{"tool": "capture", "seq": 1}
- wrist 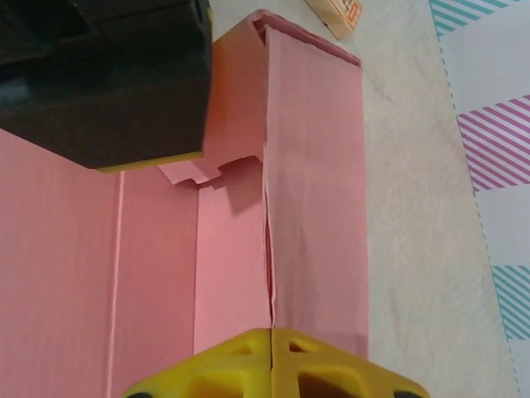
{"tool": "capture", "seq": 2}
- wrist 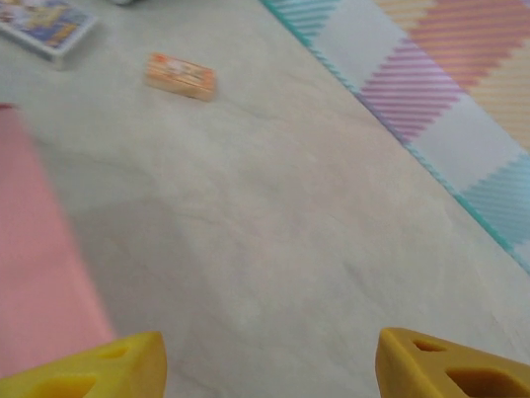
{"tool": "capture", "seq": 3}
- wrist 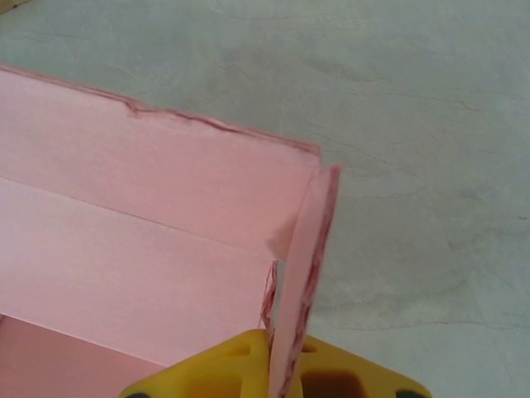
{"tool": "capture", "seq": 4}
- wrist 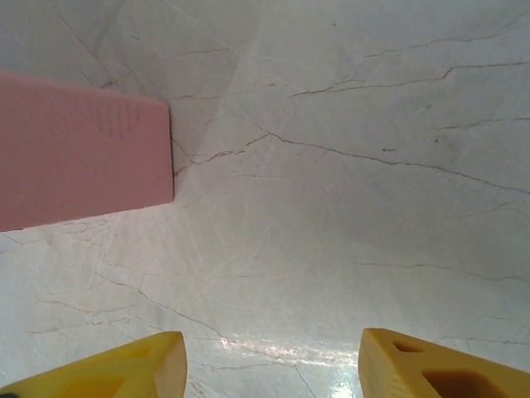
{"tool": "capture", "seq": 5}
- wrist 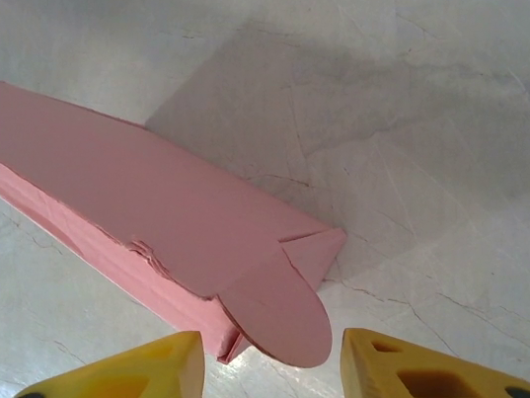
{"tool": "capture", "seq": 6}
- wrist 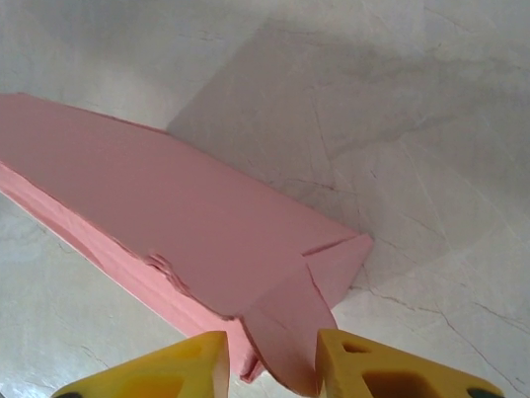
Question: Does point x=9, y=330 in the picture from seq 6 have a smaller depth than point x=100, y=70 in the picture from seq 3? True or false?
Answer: false

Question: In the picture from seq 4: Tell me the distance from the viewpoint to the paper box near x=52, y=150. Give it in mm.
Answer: 111

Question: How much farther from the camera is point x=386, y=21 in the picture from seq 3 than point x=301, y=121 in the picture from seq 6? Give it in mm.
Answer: 46

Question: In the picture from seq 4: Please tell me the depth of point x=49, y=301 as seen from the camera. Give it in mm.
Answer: 203

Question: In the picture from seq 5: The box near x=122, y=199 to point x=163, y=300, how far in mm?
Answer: 41

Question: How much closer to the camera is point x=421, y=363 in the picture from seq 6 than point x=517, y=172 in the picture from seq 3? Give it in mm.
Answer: 168

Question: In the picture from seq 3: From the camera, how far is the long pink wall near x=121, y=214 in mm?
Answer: 108

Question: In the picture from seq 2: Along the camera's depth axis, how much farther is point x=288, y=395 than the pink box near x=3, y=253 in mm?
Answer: 122

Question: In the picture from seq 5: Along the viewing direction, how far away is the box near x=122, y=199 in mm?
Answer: 110

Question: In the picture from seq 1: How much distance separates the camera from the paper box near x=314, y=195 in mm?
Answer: 117

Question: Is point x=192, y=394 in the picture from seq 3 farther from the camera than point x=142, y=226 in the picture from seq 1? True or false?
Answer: false

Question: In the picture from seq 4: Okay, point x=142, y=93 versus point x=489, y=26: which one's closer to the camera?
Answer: point x=489, y=26

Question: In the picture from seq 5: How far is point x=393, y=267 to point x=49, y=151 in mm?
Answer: 165

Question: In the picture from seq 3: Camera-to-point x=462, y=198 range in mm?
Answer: 234

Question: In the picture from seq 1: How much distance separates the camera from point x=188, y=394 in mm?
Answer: 66

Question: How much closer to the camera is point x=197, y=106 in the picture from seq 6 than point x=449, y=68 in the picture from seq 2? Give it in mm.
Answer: 149

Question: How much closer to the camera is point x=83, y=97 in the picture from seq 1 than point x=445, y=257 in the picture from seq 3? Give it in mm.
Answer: 149

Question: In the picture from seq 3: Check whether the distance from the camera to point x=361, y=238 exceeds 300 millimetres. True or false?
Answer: false

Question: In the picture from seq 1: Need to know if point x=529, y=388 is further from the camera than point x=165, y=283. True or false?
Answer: true

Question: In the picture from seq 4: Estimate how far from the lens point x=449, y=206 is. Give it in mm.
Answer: 117

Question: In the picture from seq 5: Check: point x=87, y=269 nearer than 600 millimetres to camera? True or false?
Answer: true

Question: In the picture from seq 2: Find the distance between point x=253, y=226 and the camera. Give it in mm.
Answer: 321

